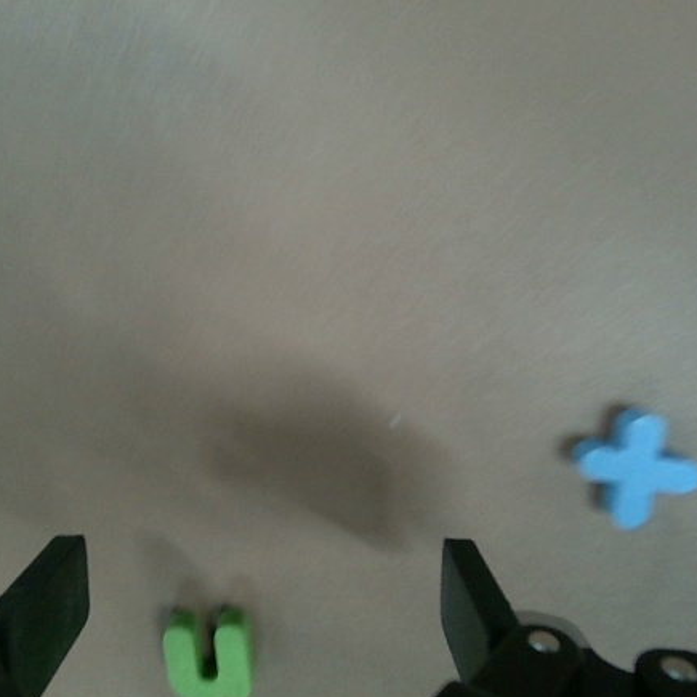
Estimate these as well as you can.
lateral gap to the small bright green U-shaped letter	2 centimetres to the left.
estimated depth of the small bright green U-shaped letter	17 centimetres.
